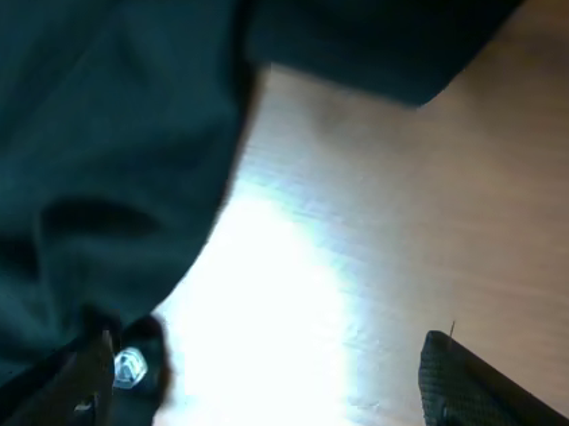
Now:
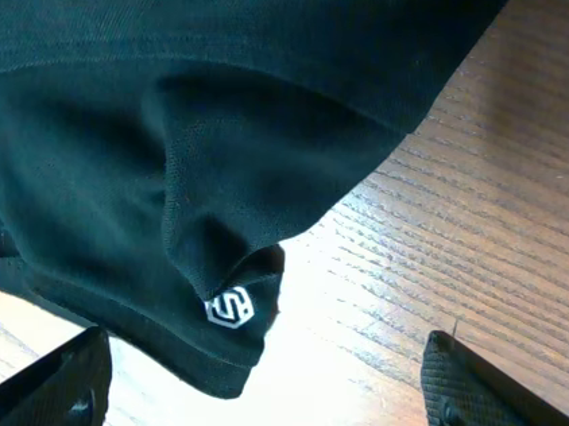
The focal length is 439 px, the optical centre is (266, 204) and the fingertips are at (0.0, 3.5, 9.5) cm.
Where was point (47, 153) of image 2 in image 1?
out of view
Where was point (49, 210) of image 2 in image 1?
out of view
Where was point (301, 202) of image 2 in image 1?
[151, 283]
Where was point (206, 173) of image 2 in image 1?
[78, 272]
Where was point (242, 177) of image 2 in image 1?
[103, 272]
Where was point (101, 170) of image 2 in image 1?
[9, 282]
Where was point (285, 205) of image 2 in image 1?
[140, 287]
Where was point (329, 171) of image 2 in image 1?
[164, 258]
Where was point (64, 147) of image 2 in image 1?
out of view
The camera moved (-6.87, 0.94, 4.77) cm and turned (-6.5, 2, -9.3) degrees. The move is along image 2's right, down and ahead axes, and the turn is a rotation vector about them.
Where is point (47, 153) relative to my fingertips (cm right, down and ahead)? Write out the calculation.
In image 1: out of view, so can't triangulate
Estimated depth ≈ 15.5 cm
Right of the camera = (x - centre x) · depth / focal length = (47 - 266) · 15.5 / 439 = -7.7 cm
Down from the camera = (y - centre y) · depth / focal length = (153 - 204) · 15.5 / 439 = -1.8 cm
From the fingertips = (right, down, depth) - fingertips = (-7.7, -1.8, 15.5) - (0.0, 3.5, 9.5) = (-7.7, -5.3, 6.0) cm
Between the fingers? no
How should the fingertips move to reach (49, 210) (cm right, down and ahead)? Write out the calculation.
In image 1: out of view, so can't triangulate
Estimated depth ≈ 16.6 cm
Right of the camera = (x - centre x) · depth / focal length = (49 - 266) · 16.6 / 439 = -8.2 cm
Down from the camera = (y - centre y) · depth / focal length = (210 - 204) · 16.6 / 439 = 0.2 cm
From the fingertips = (right, down, depth) - fingertips = (-8.2, 0.2, 16.6) - (0.0, 3.5, 9.5) = (-8.2, -3.3, 7.1) cm
Between the fingers? no
